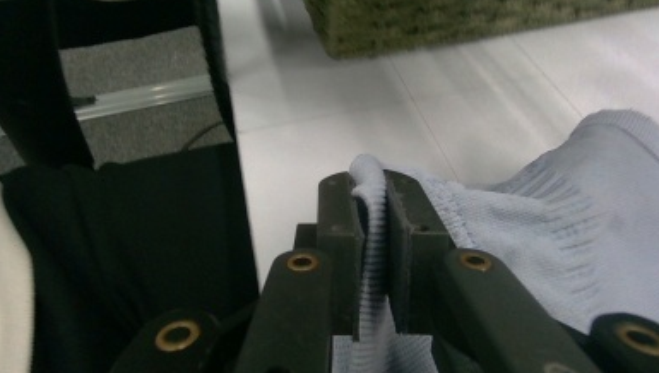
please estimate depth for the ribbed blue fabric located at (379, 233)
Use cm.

about 9.3 centimetres

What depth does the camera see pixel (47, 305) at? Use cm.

about 21.3 centimetres

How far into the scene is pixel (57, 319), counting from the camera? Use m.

about 0.211 metres

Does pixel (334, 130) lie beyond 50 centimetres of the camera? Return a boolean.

false

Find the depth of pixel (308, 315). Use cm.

about 5.7 centimetres

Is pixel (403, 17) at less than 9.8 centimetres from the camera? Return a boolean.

false

